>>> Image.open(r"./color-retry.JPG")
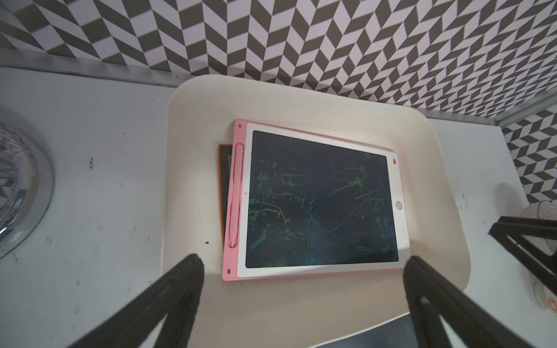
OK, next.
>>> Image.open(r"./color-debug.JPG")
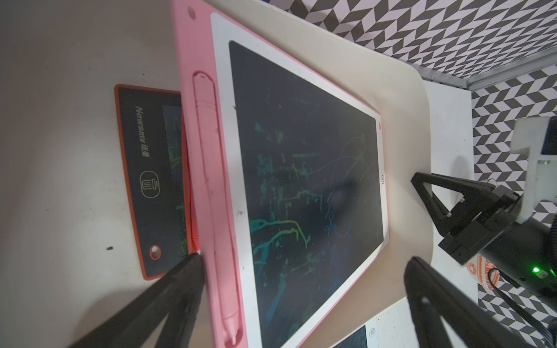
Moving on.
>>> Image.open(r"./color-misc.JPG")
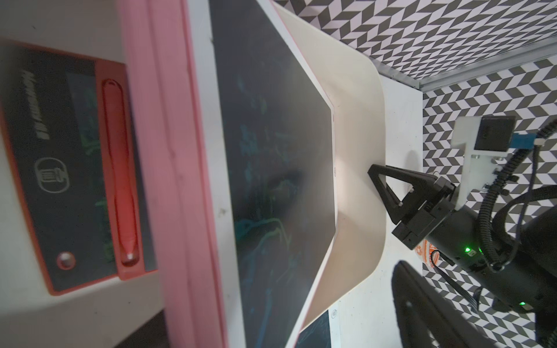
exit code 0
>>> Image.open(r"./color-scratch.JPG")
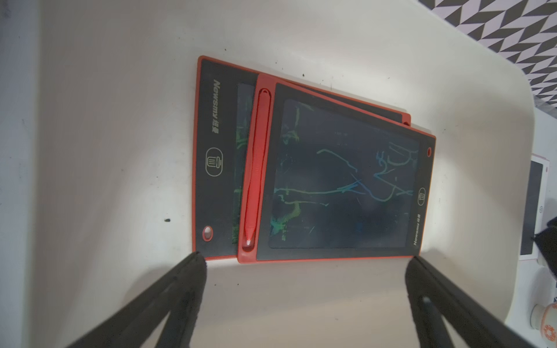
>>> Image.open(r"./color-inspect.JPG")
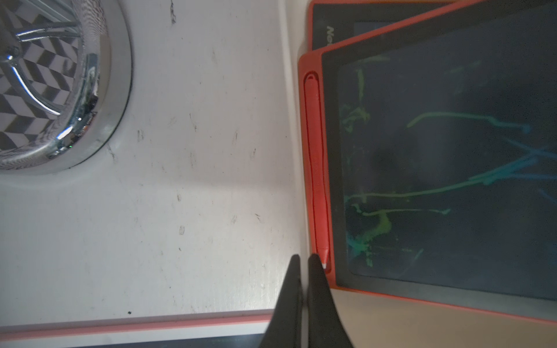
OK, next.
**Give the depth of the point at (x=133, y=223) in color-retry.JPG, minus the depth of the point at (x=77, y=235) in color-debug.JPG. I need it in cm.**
6.8 cm.

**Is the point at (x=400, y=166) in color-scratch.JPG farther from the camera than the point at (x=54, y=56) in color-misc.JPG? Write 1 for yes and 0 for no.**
1

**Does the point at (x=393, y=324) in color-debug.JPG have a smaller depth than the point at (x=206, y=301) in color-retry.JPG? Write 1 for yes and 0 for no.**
0

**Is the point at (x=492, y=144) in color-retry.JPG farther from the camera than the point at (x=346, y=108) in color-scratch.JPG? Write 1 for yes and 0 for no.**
1

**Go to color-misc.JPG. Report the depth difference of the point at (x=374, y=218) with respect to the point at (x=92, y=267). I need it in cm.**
13.6 cm.

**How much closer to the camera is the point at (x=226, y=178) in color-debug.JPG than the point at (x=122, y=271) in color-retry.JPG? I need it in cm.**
9.7 cm.

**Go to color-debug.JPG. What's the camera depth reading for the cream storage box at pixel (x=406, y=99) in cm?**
25.9 cm.

